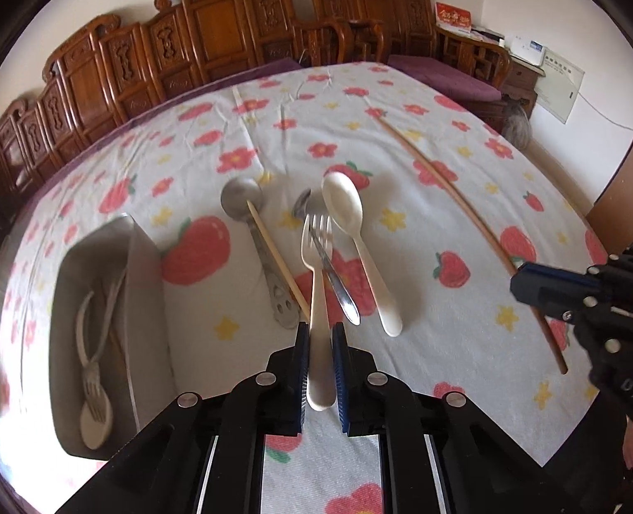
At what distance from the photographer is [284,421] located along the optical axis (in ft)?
0.211

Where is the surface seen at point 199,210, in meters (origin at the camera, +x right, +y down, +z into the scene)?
(-0.128, -0.051, 0.254)

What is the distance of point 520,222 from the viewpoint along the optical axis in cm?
21.8

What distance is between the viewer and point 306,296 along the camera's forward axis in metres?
0.192

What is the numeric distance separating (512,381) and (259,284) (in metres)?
0.221

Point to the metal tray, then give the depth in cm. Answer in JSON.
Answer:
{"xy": [150, 300], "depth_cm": 17.4}

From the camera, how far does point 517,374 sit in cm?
13.9

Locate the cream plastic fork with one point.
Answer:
(316, 275)

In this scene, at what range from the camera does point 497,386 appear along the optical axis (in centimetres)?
13.8

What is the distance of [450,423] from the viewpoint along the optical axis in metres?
0.053

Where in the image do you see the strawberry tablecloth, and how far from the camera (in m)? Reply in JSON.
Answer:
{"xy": [425, 242], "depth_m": 0.212}

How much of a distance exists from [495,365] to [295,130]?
14.06 inches

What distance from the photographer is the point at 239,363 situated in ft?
0.547

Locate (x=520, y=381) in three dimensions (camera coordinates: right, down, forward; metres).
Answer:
(0.163, 0.098, 0.135)

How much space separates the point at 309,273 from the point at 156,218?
0.657 ft

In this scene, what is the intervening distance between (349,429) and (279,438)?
0.106 metres

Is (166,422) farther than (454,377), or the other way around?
(454,377)

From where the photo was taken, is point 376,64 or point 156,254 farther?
point 376,64

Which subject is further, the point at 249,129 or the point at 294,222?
the point at 249,129

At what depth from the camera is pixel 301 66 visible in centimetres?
83.0
